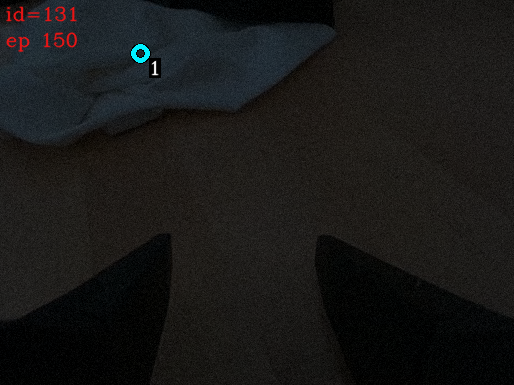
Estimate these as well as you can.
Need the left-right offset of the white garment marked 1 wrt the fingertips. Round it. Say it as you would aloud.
Left by six centimetres
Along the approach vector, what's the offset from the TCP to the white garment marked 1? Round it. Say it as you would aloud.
Thirteen centimetres
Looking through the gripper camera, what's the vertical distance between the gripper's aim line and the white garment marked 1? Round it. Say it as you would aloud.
Up by six centimetres
